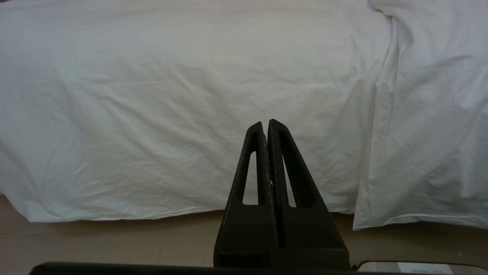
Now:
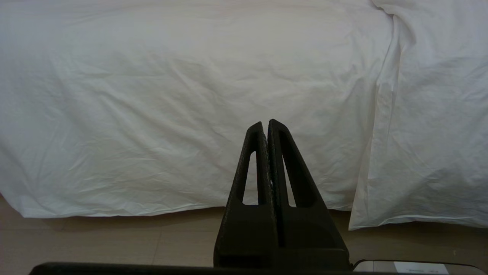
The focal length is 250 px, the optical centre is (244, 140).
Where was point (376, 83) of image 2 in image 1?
[375, 84]
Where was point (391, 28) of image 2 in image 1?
[390, 29]
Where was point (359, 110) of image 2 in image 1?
[360, 111]
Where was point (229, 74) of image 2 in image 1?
[230, 77]
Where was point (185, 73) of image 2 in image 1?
[187, 78]
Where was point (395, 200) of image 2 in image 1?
[397, 200]
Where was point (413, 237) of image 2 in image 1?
[417, 238]
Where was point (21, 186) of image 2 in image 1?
[27, 191]
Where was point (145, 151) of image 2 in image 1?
[148, 155]
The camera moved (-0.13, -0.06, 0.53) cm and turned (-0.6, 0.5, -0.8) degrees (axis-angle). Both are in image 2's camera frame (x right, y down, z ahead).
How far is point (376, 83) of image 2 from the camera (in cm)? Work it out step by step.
Match in image 1: (375, 84)
Lens distortion: small
Without the rotation = (375, 84) rotated by (0.6, -0.5, 0.8) degrees = (373, 83)
Parallax in x = 373 - 376 = -3 px, too small to triangulate
Depth by eye ~ 50.7 cm
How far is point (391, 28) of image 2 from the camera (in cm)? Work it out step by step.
Match in image 1: (390, 29)
Lens distortion: small
Without the rotation = (390, 29) rotated by (0.6, -0.5, 0.8) degrees = (389, 28)
Parallax in x = 389 - 391 = -2 px, too small to triangulate
Depth by eye ~ 54.4 cm
